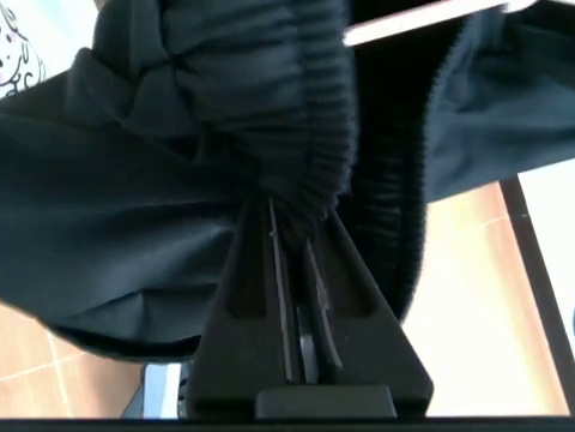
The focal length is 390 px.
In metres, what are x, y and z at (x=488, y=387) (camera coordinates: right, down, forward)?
(0.712, 0.608, 1.436)

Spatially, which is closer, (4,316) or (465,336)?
(4,316)

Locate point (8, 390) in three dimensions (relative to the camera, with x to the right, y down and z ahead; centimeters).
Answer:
(-81.8, 51.4, 107.5)

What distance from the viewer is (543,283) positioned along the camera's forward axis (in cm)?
144.3

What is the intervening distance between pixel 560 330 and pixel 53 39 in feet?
5.64

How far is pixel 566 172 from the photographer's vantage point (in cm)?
127.0

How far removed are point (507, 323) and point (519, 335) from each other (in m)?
0.07

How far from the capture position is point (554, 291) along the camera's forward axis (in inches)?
56.06

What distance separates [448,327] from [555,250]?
435 millimetres

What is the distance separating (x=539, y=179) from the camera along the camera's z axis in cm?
136.0

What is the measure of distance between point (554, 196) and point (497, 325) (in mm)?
494

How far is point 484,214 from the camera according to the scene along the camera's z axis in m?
1.52

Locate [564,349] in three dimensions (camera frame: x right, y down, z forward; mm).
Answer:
(964, 466, 1424)

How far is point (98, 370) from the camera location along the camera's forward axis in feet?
3.75

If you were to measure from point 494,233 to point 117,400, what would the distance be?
1424 mm

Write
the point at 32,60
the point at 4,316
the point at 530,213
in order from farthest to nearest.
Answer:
1. the point at 530,213
2. the point at 4,316
3. the point at 32,60

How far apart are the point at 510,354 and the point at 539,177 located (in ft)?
2.11

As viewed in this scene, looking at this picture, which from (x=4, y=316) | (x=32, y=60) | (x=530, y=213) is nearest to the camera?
(x=32, y=60)

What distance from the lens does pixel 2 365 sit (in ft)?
3.55

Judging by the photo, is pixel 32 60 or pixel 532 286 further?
pixel 532 286

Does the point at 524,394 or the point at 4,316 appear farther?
the point at 524,394

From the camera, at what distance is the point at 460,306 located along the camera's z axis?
1.44 m

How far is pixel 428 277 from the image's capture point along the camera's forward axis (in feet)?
4.64
